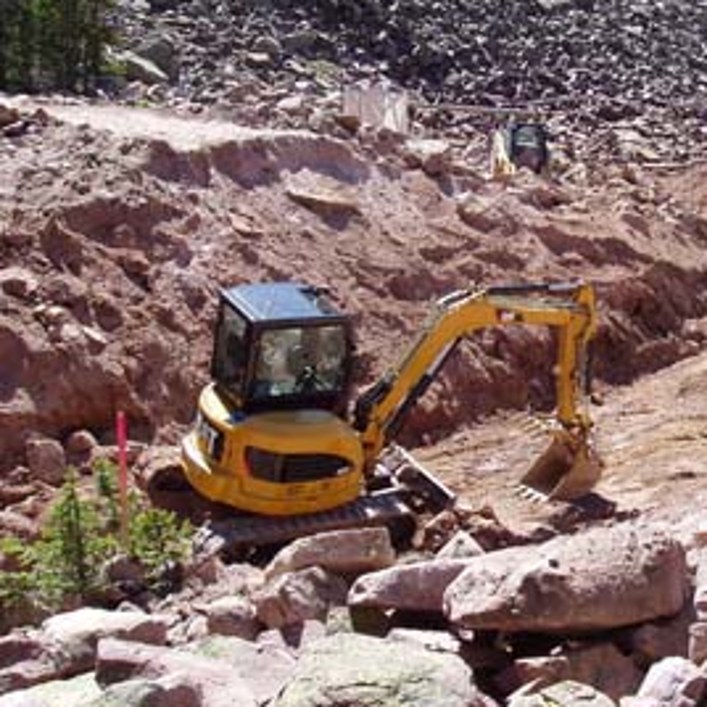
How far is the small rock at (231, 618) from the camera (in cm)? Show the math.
Opposite edges: (205, 622), (259, 622)
Actual size ≈ 23.5 cm
Size in the image = 259 - 205 = 54 px
Focal length ≈ 1630 px
Distance from the camera = focal length · actual size / size in the image = 1630 · 23.5 / 54 = 709.4 cm
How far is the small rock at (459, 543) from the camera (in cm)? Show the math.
Opposite edges: (434, 556), (484, 551)
Actual size ≈ 26.3 cm
Size in the image = √((484 - 434)² + (556 - 551)²) = 50 px
Distance from the camera = focal length · actual size / size in the image = 1630 · 26.3 / 50 = 857.4 cm
